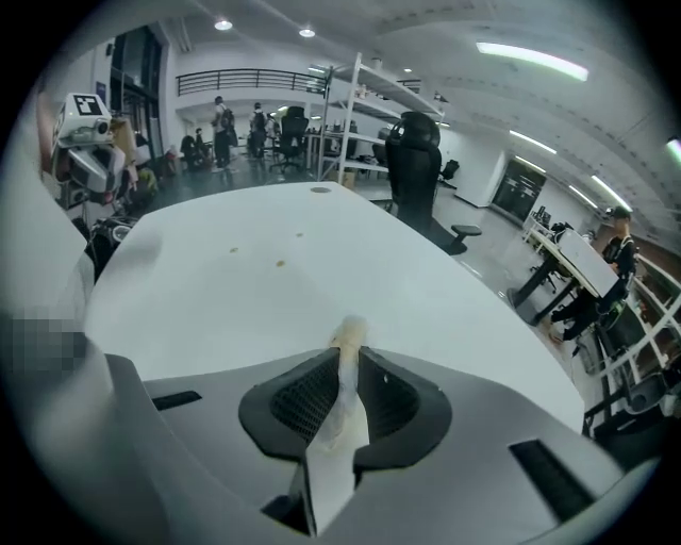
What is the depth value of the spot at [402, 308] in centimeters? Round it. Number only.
16
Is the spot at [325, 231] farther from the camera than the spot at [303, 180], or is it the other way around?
spot at [303, 180]
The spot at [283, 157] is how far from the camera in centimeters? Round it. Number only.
259
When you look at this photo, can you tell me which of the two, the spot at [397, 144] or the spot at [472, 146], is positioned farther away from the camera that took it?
spot at [472, 146]
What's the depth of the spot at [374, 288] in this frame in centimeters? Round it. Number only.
18
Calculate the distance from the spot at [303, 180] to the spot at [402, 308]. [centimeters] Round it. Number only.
297
